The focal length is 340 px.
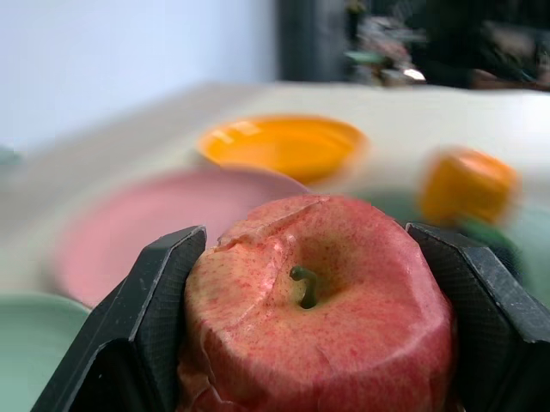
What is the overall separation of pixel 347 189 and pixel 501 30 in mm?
176

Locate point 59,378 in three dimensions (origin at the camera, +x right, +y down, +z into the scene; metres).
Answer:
(-0.035, 0.028, 0.054)

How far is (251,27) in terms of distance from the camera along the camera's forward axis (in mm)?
981

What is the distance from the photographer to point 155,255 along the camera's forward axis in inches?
2.85

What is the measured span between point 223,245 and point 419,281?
45 millimetres

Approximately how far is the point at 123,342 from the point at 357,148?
0.370 m

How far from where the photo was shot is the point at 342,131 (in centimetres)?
44.5

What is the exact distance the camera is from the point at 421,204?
0.259m

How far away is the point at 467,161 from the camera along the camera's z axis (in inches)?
9.44

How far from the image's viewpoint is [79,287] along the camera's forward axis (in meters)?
0.210

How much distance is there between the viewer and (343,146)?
422 mm

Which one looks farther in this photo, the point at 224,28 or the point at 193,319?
the point at 224,28

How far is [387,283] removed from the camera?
68 mm

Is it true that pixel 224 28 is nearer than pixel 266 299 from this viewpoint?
No

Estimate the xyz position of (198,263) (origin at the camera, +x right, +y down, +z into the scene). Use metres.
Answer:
(-0.018, 0.013, 0.080)

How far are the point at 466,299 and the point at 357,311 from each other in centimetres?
2.1

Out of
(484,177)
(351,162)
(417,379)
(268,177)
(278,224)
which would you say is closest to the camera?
(417,379)

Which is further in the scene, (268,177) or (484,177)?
(268,177)

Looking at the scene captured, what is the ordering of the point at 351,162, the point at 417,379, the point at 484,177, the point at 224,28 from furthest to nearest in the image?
the point at 224,28
the point at 351,162
the point at 484,177
the point at 417,379

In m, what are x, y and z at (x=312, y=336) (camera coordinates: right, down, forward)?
(0.006, 0.023, 0.060)

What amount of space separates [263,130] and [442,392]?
44.1cm

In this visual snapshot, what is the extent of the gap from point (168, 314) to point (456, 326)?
5.7 cm

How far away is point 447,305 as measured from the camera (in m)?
0.067
